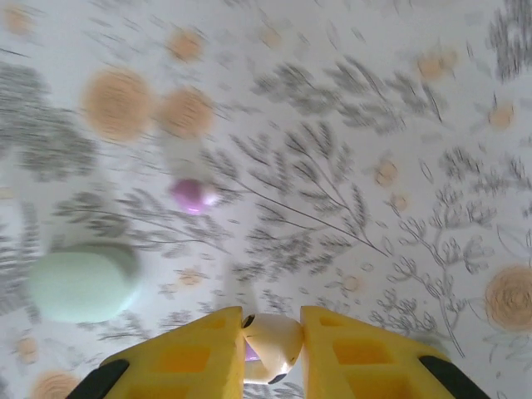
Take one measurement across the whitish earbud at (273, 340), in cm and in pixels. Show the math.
Physical size ≈ 1.8 cm
Endpoints: (273, 314), (273, 381)
Size in the image = 381 - 314 = 67 px
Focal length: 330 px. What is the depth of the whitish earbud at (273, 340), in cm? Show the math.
Depth = focal length × physical size / size in the image = 330 × 1.8 / 67 = 8.9 cm
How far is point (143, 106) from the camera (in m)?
0.190
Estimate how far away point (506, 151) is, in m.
0.179
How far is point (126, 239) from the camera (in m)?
0.198
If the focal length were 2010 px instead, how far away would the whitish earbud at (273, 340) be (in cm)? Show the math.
Depth = focal length × physical size / size in the image = 2010 × 1.8 / 67 = 54.0 cm
